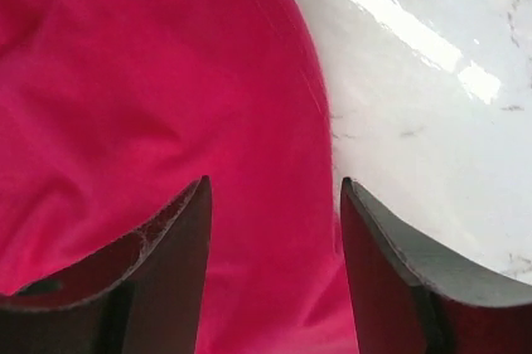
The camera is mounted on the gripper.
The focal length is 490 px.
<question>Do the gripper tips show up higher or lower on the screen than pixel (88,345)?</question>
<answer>Higher</answer>
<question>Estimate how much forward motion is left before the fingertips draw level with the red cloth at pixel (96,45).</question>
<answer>About 6.8 cm</answer>
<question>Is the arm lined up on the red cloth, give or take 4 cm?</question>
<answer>No</answer>
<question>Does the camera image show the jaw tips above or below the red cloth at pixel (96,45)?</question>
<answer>Below</answer>
